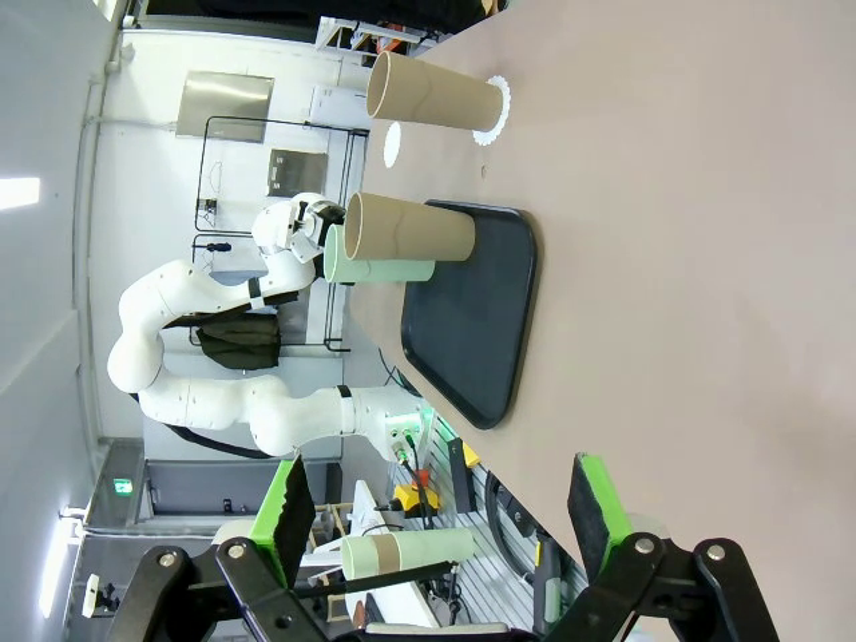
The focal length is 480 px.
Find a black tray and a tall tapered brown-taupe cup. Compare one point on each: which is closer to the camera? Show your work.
Black tray: at (464, 317), depth ~ 64.6 cm
Tall tapered brown-taupe cup: at (411, 90), depth ~ 50.7 cm
Compare the depths: 50.7 < 64.6
Closer: tall tapered brown-taupe cup
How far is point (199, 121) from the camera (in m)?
3.571
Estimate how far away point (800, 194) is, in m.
0.235
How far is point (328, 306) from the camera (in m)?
4.526
